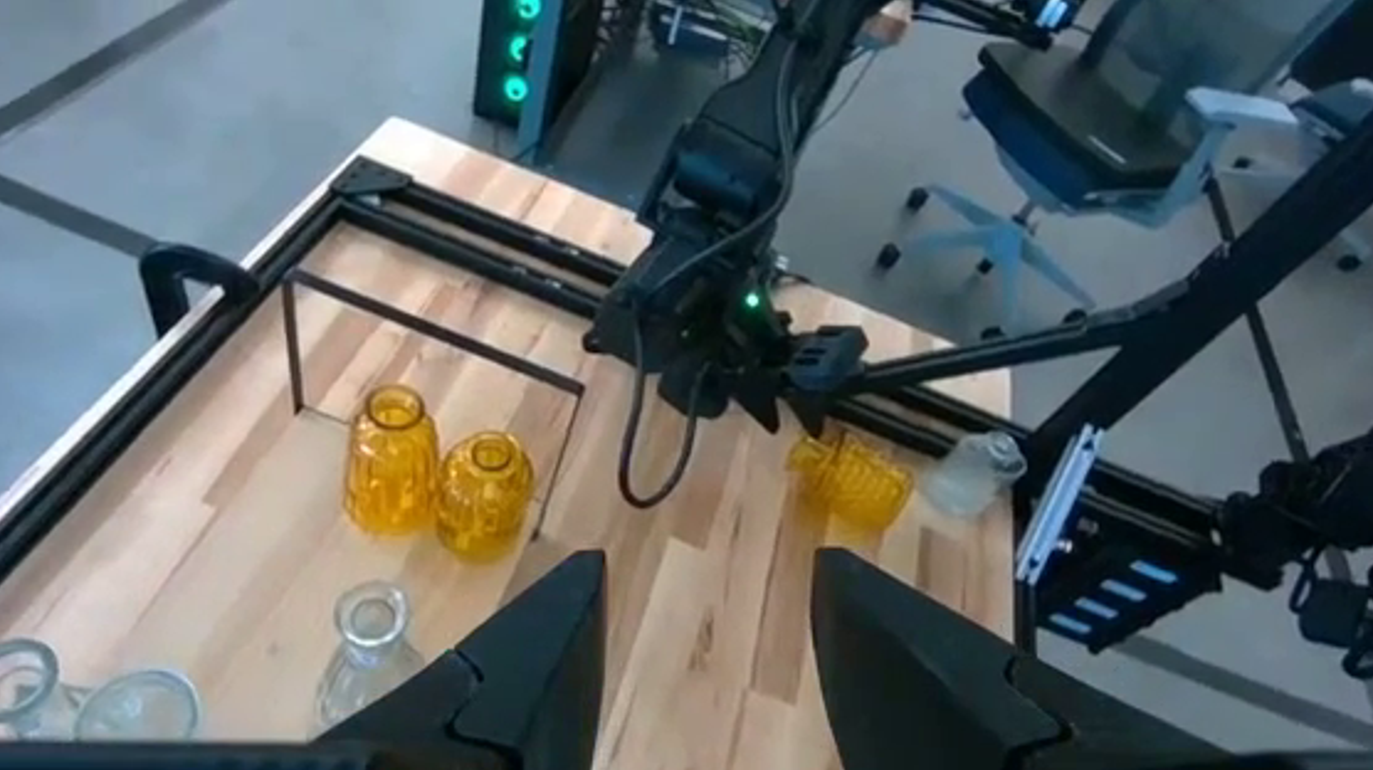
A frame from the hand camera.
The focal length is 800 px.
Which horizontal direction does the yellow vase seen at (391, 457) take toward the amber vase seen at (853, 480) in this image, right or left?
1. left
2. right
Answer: 2. right
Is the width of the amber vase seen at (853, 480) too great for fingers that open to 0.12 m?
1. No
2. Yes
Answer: 1. No
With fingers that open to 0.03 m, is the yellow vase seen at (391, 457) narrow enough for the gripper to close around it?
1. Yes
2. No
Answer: 2. No
